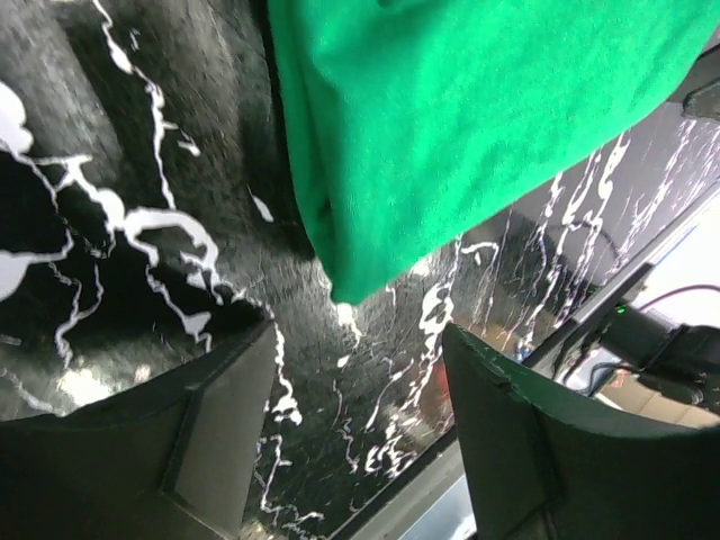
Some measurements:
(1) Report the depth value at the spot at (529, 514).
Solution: Approx. 7.4 cm
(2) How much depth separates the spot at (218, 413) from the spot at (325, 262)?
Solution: Approx. 4.2 cm
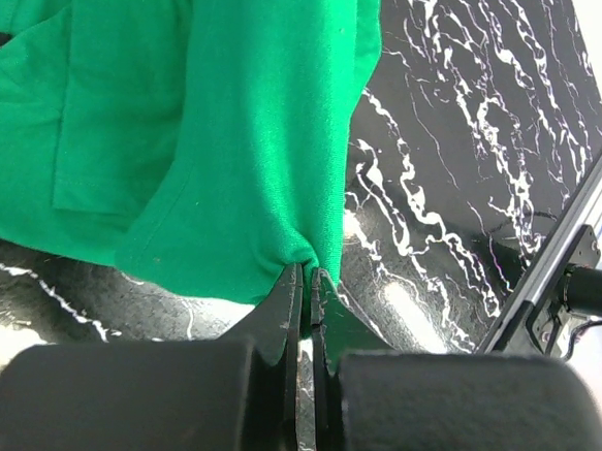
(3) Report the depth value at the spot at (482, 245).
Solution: Approx. 45.4 cm
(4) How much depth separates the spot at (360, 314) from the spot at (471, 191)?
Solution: Approx. 34.0 cm
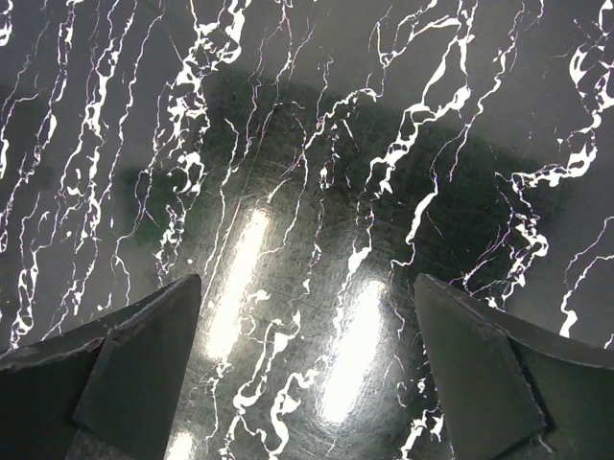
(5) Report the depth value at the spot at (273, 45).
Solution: Approx. 35.2 cm
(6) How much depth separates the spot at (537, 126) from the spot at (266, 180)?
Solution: Approx. 5.8 cm
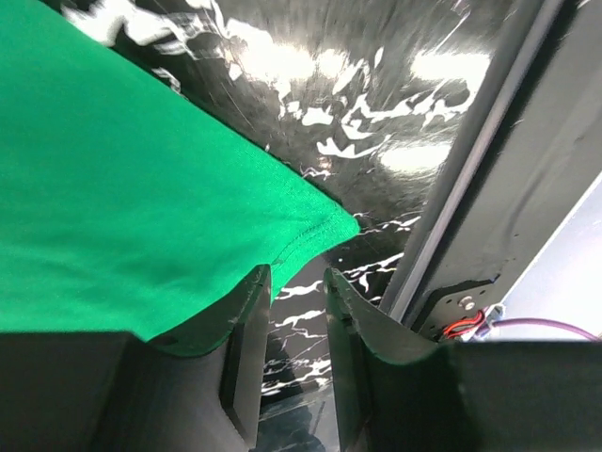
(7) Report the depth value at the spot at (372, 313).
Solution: Approx. 9.7 cm
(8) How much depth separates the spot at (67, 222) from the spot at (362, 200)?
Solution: Approx. 6.1 cm
